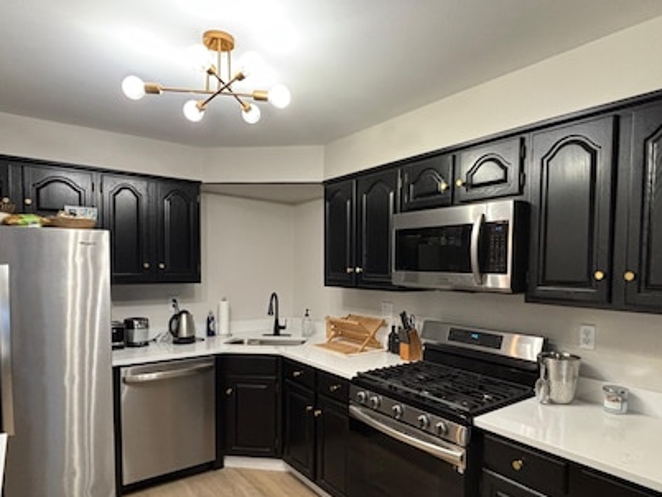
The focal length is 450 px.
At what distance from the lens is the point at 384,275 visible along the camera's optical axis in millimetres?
2862

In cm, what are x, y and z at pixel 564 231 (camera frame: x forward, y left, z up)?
(190, -101, 7)

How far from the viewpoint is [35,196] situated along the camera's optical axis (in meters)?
3.11

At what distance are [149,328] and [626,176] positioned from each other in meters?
3.36

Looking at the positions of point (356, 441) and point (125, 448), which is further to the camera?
point (125, 448)

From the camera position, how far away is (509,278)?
1996 mm

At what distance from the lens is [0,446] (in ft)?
4.87

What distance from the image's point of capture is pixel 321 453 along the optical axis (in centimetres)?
279

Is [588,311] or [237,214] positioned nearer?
[588,311]

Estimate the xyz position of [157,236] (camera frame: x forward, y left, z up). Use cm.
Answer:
(354, 132, 7)

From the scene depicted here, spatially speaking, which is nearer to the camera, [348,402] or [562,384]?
[562,384]

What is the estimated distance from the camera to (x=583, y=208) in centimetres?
184

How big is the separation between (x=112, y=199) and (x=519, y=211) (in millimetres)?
2781

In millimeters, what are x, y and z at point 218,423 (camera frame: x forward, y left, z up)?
(3257, 826, -1311)

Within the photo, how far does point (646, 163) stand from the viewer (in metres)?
1.66

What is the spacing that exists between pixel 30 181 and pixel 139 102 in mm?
969

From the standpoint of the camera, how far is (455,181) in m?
2.42

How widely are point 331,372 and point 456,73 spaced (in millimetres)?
1790

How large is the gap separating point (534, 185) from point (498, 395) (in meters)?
0.99

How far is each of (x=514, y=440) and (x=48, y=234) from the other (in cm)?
258

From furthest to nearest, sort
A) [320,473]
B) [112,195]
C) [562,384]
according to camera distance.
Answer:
1. [112,195]
2. [320,473]
3. [562,384]

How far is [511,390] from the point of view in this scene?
209 cm

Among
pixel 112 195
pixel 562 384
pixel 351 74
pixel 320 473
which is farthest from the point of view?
pixel 112 195
